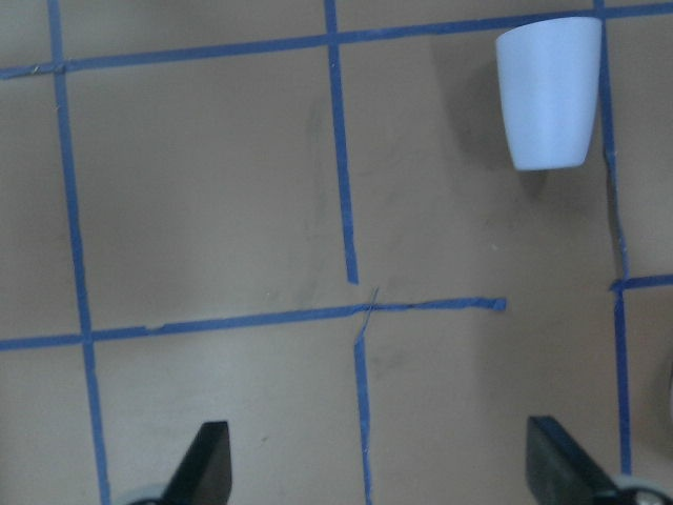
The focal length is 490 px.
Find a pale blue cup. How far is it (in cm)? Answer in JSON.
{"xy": [548, 58], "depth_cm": 36.3}
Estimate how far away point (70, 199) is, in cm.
43.1
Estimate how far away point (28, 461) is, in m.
0.444
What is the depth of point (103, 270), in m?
0.435
